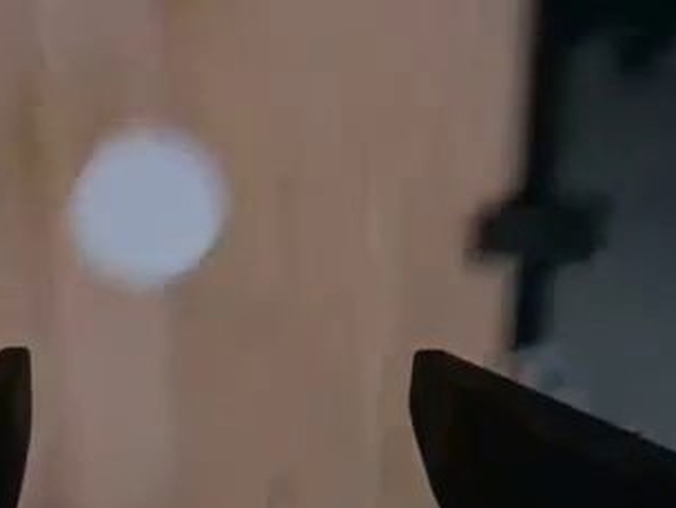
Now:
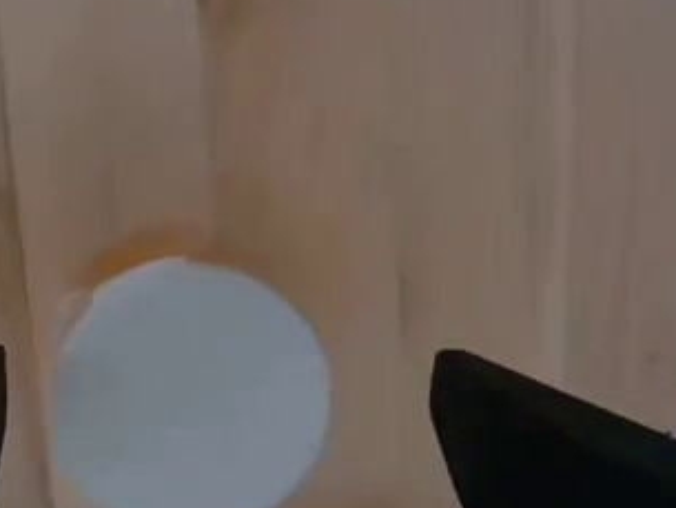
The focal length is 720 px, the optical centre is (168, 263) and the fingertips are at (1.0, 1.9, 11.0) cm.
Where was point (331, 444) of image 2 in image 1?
[228, 243]
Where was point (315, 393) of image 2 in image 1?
[214, 206]
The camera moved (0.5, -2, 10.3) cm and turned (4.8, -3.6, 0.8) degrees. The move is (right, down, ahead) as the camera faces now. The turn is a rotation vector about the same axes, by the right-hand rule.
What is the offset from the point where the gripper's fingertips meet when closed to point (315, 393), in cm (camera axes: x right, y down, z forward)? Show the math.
In image 1: (214, 206)
Lens distortion: small
With the camera's turn undone = (214, 206) rotated by (-4.8, 3.6, -0.8) degrees = (259, 265)
Shift in y = 265 - 393 = -128 px
Pixels from centre = 265 - 263 = 2 px
Depth = (focal length * move down - pixels from centre * move ahead) / shift = (720 * (-2) - 2 * 10.3) / (-128) = (-1440 - 20.6) / (-128) = -1460.6 / (-128) = 11.4 cm
Right of the camera = (x - centre x) * depth / focal length = (315 - 168) * 11.4 / 720 = 2.3 cm
Down from the camera = (y - centre y) * depth / focal length = (393 - 263) * 11.4 / 720 = 2.1 cm
Offset = (right, down, depth) - fingertips = (2.3, 2.1, 11.4) - (1.0, 1.9, 11.0) = (1.3, 0.2, 0.4) cm
Between the fingers? yes
